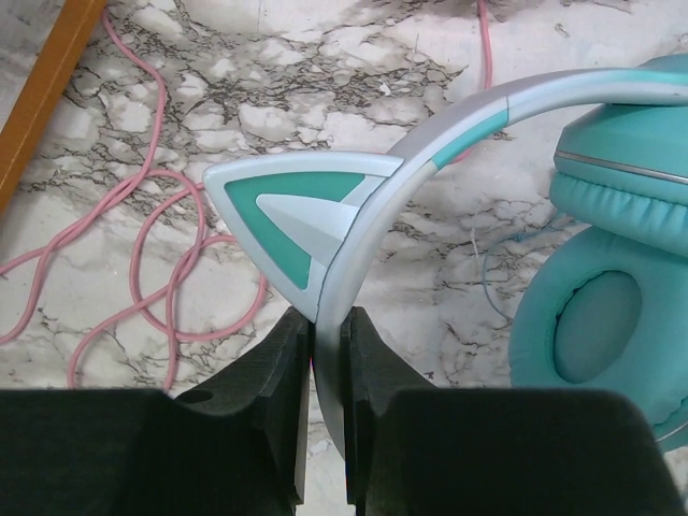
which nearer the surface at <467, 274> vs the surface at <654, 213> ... the surface at <654, 213>
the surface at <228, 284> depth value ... 28.4 centimeters
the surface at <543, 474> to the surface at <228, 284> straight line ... 27.1 centimeters
